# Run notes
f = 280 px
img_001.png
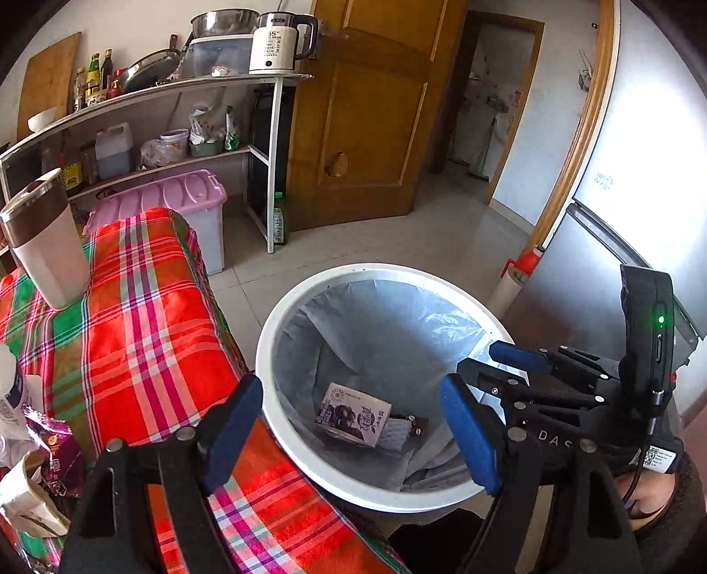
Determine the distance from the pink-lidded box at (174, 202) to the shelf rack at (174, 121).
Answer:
19.7 inches.
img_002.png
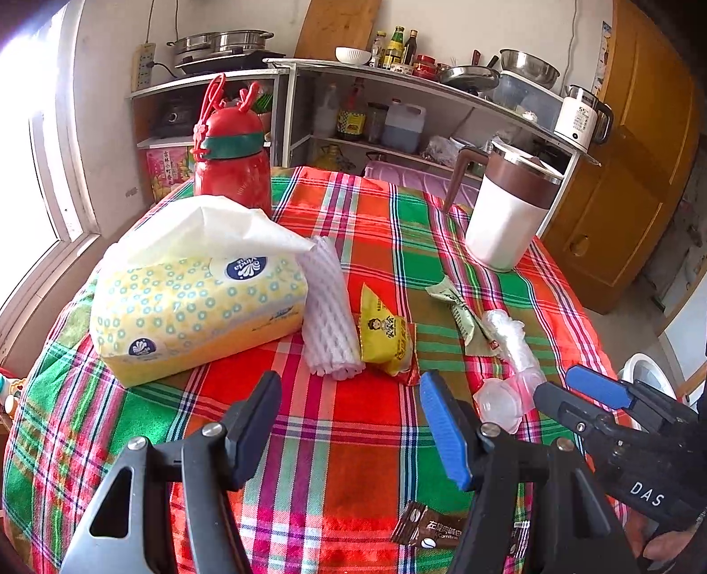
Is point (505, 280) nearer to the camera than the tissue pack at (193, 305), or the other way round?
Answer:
The tissue pack at (193, 305).
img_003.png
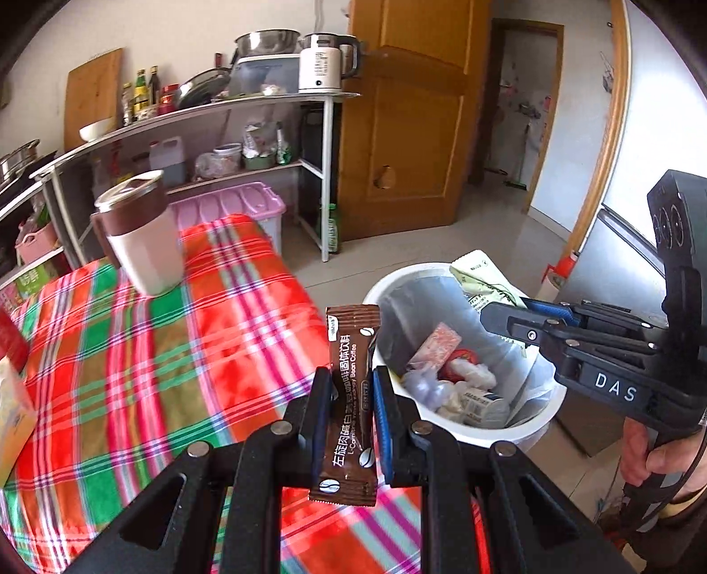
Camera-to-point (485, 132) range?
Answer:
90.5 inches.
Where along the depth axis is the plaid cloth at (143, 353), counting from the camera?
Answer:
8.1 inches.
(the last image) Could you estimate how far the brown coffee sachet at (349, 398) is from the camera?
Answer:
4.1 inches.
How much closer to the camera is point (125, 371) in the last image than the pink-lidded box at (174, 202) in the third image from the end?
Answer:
21.3 inches.
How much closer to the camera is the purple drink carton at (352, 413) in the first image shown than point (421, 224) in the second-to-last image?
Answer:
2.9 inches.
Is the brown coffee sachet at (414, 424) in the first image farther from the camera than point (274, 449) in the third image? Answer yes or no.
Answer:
Yes.
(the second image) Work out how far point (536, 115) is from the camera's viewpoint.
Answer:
29.4 inches.
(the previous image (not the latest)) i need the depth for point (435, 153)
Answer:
40.4 inches.
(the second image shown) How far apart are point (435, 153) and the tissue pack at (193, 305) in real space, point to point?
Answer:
45.2 inches.
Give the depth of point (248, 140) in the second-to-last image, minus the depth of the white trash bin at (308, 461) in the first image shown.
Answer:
2.7 inches.
